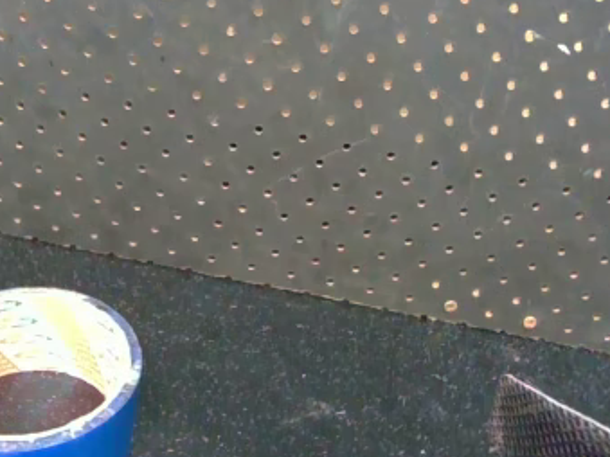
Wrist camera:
Input: So how far away from us is the blue tape roll at pixel column 27, row 402 in this picture? Measure in cm. Format: JSON
Output: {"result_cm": 26.5}
Input: Quick one: the spot at column 128, row 420 or the spot at column 493, row 270, which is farther out from the camera? Format: JSON
Output: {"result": "spot at column 493, row 270"}
Input: What is the direct line distance between the spot at column 448, row 393 and the blue tape roll at pixel column 27, row 402? Measure in cm. Format: JSON
Output: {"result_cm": 22.4}
Input: Measure how far the spot at column 493, row 270 and the spot at column 493, row 175 are from each other. Measure in cm. Format: JSON
Output: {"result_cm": 6.3}
Input: Quick one: depth of the spot at column 258, row 4? Measure in cm. Format: JSON
Output: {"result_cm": 30.7}
Input: How far would I have to move to get from the spot at column 182, row 432 to the spot at column 146, row 276 in a straight line? Measure in cm. Format: JSON
Output: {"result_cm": 11.8}
Input: For my depth test, please say which of the spot at column 182, row 432 and the spot at column 146, row 276 is the farther object. Format: JSON
Output: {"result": "spot at column 146, row 276"}
